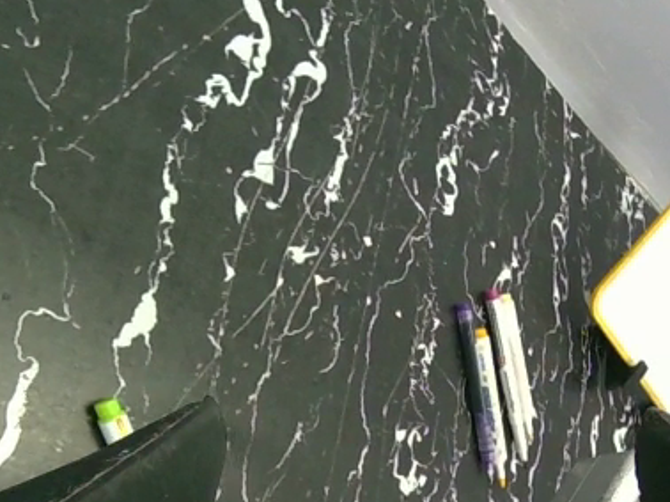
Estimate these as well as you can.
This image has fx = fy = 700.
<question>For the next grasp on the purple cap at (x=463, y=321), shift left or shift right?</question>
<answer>Right.</answer>
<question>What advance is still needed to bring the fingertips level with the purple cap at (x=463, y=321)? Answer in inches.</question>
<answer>Approx. 9 inches.</answer>
